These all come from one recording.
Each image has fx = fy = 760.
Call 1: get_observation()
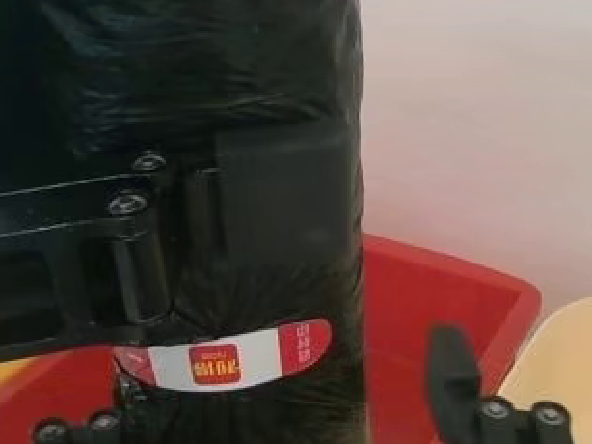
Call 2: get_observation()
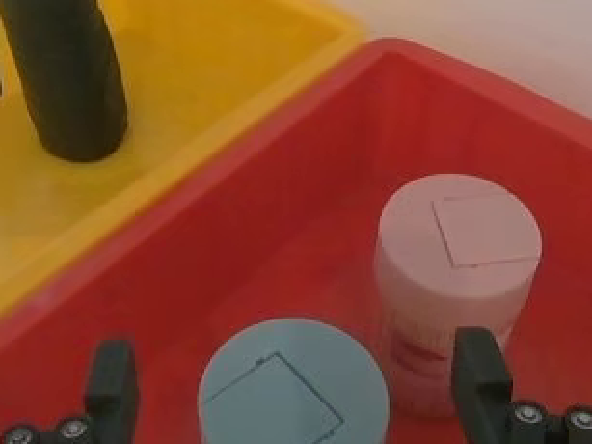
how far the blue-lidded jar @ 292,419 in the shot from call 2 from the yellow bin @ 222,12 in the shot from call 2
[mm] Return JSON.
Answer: {"answer_mm": 243}
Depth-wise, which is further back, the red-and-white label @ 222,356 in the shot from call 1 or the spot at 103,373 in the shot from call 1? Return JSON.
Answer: {"answer": "spot at 103,373 in the shot from call 1"}
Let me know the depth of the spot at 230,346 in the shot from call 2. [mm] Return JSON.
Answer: {"answer_mm": 206}
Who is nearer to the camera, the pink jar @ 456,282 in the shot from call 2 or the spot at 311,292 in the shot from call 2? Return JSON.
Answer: {"answer": "pink jar @ 456,282 in the shot from call 2"}
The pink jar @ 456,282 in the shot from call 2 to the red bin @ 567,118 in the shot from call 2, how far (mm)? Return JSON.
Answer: {"answer_mm": 109}
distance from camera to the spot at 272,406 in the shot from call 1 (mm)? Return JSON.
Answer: {"answer_mm": 120}
